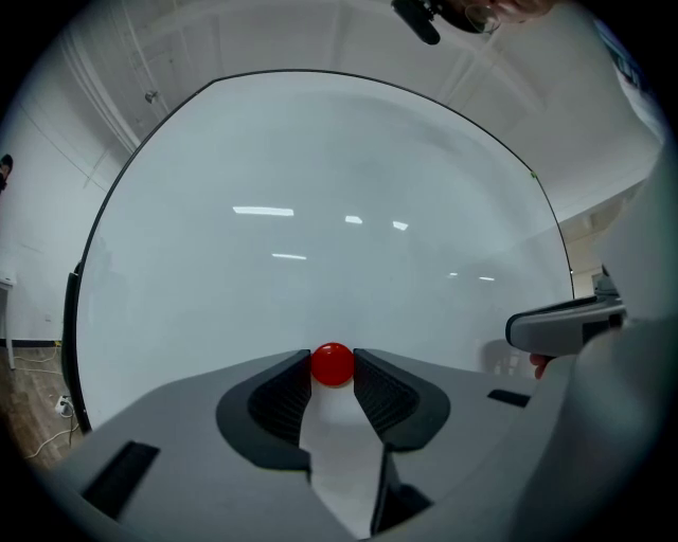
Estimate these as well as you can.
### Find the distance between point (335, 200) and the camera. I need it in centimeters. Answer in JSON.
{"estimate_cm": 13.8}

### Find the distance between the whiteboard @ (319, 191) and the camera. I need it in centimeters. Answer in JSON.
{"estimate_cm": 13.9}

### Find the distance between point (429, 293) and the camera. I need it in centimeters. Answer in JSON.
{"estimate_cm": 12.9}

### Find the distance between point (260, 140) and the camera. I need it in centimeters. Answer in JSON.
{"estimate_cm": 15.2}

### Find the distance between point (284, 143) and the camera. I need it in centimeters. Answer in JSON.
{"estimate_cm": 15.3}

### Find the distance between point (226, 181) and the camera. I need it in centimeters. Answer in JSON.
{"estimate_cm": 13.6}

